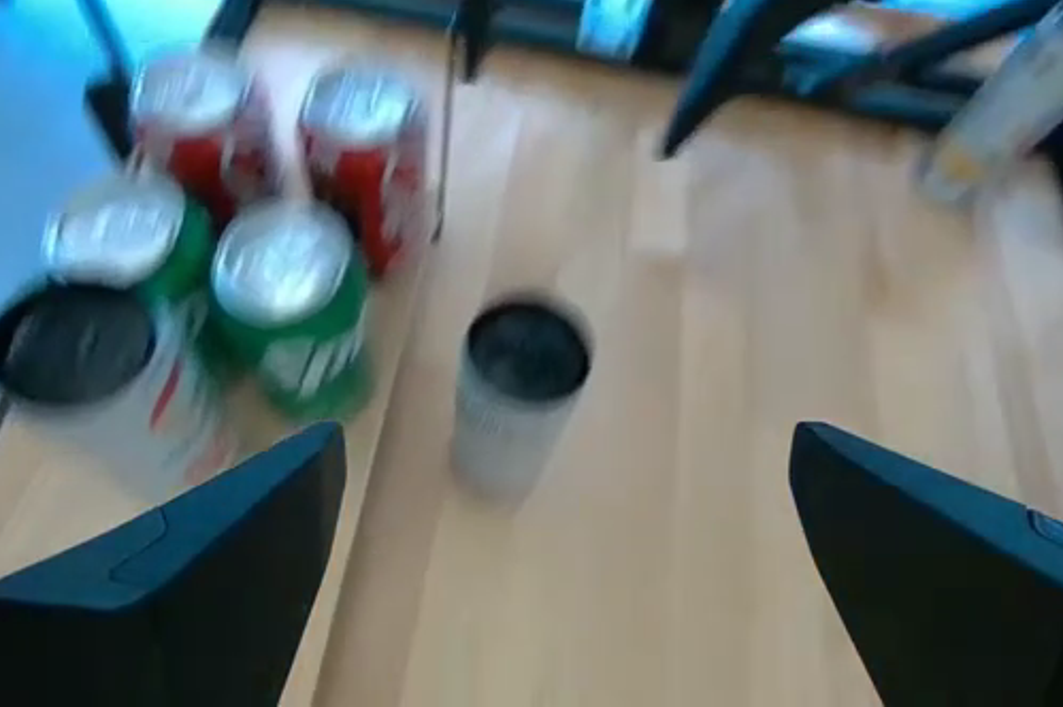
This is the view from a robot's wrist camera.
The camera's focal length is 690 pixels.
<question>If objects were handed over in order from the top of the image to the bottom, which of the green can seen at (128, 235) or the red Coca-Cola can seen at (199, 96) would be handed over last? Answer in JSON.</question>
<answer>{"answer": "the green can"}</answer>
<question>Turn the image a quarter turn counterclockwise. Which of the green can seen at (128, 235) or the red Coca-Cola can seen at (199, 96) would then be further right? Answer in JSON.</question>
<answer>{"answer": "the green can"}</answer>
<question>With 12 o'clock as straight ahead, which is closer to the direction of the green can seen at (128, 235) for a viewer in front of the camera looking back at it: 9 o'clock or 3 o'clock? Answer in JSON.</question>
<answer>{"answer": "3 o'clock"}</answer>
